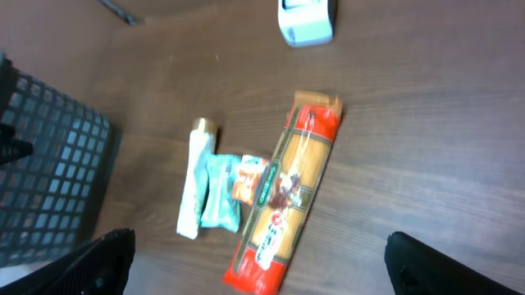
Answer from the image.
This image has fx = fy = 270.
### With pixel rows counted downward from the top edge, which has the larger row number, the gold cap at (205,125) or the teal packet at (221,215)?
[A] the teal packet [B] the gold cap
[A]

### Viewing this photo on a small screen that starts at the top and scrolls down, which of the teal packet at (221,215) or the gold cap at (205,125) comes into view last?
[A] the gold cap [B] the teal packet
[B]

